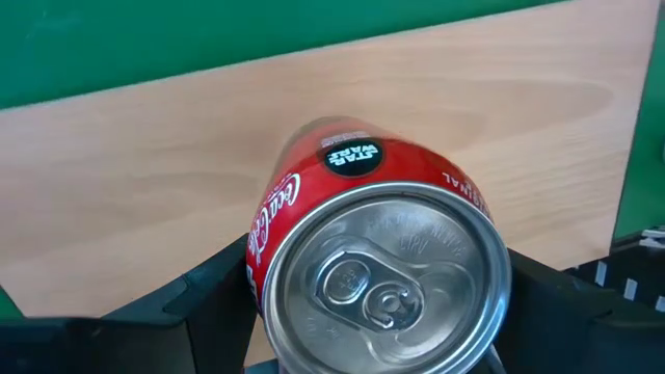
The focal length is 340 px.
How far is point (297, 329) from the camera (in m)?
0.078
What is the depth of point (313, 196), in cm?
7.3
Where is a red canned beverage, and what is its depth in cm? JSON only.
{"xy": [379, 264], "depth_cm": 7.6}
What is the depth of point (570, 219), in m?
0.252
